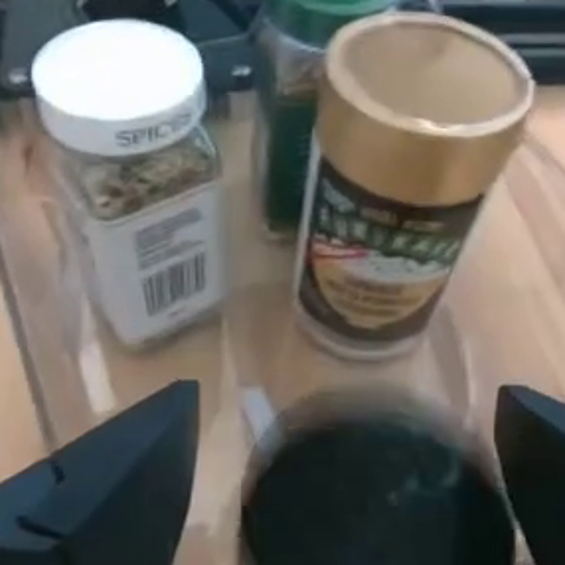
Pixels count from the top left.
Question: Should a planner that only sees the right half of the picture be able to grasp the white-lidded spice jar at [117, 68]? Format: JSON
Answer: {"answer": "no"}

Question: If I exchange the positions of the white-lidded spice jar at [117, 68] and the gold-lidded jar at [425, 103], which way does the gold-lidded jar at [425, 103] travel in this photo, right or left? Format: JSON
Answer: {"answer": "left"}

